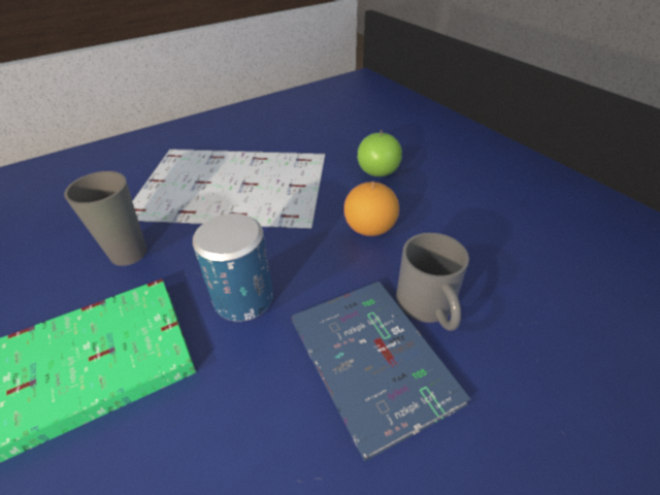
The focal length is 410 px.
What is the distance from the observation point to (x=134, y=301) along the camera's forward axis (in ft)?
1.570

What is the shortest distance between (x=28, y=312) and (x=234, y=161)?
0.392 meters

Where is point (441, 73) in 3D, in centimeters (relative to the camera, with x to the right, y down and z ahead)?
(23.7, -36.9, 86.3)

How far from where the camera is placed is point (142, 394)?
41.4 cm

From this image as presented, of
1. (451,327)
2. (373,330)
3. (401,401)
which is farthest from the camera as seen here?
(373,330)

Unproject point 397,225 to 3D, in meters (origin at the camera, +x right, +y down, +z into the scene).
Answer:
(0.100, -0.033, 0.605)

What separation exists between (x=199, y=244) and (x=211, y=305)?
0.364 feet

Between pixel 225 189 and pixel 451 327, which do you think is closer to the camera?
pixel 451 327

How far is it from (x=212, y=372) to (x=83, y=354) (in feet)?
0.449

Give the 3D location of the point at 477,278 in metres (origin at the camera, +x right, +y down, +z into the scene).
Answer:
(0.191, 0.041, 0.525)

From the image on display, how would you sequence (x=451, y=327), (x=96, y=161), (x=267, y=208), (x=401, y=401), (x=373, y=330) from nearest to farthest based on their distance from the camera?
(x=401, y=401), (x=451, y=327), (x=373, y=330), (x=267, y=208), (x=96, y=161)

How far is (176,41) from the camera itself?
2.791 ft

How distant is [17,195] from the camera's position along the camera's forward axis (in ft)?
2.219

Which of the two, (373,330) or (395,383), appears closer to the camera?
(395,383)

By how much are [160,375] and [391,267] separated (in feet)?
0.995

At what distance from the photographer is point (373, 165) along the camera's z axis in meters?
0.660

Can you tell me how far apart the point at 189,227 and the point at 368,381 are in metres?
0.359

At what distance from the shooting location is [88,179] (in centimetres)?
51.4

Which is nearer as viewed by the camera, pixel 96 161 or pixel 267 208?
pixel 267 208

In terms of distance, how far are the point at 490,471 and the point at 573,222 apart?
1.325ft

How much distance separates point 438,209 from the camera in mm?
630

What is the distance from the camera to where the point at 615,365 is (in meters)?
0.433

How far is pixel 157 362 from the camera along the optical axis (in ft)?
1.377
